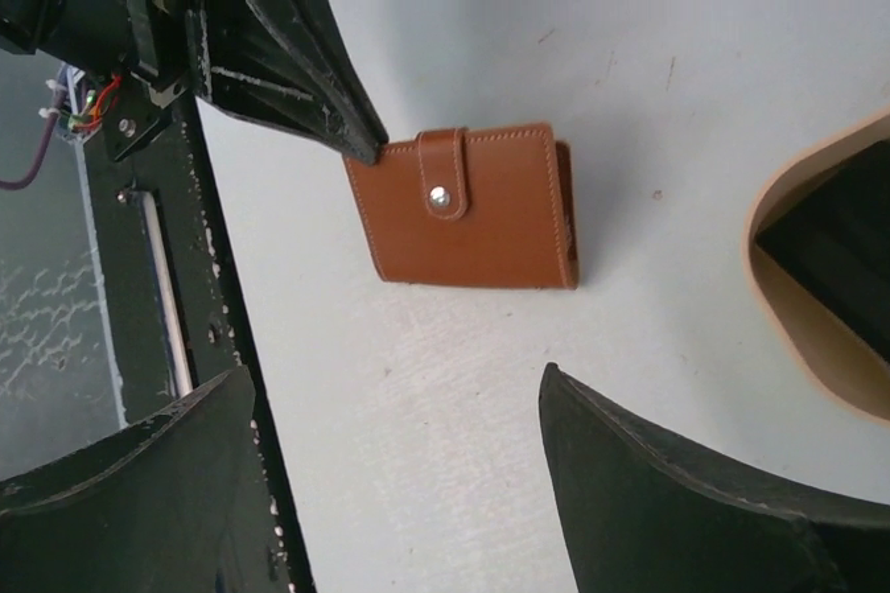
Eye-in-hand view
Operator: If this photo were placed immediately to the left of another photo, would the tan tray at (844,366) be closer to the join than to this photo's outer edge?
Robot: yes
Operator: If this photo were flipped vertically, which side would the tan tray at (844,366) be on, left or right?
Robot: right
